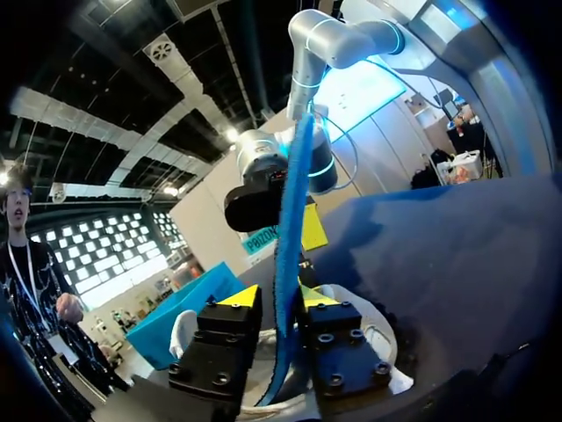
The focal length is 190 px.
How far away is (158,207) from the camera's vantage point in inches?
298.88

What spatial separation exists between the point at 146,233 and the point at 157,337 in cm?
893.3

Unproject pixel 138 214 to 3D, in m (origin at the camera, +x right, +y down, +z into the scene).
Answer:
(-6.747, -0.032, 7.027)

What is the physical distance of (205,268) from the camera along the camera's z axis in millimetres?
2508

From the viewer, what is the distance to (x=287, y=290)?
0.303ft

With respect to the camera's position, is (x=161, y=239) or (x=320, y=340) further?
(x=161, y=239)

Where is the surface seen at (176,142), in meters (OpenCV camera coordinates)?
(-3.775, -2.681, 5.731)

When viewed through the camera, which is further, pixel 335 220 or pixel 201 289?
pixel 335 220

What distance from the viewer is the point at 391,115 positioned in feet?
6.431

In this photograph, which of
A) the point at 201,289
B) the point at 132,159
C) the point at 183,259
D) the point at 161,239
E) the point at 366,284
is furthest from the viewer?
the point at 161,239

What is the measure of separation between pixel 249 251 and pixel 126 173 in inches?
251.65

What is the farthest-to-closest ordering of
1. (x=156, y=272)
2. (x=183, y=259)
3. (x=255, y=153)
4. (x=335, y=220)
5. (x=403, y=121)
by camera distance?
(x=156, y=272) > (x=183, y=259) > (x=403, y=121) > (x=335, y=220) > (x=255, y=153)

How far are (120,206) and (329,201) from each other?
8.854 m

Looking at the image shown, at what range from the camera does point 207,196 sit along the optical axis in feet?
7.785

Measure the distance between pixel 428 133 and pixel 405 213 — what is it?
9.332 ft

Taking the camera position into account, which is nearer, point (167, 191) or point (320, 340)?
point (320, 340)

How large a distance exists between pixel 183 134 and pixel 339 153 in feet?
19.527

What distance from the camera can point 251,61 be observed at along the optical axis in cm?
400.0

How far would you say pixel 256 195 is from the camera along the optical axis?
24.9cm

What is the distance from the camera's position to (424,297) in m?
0.155

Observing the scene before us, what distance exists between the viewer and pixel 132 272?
18.087ft

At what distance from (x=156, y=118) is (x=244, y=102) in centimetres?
321.6

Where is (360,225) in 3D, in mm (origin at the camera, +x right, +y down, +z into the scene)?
(246, 30, 525)
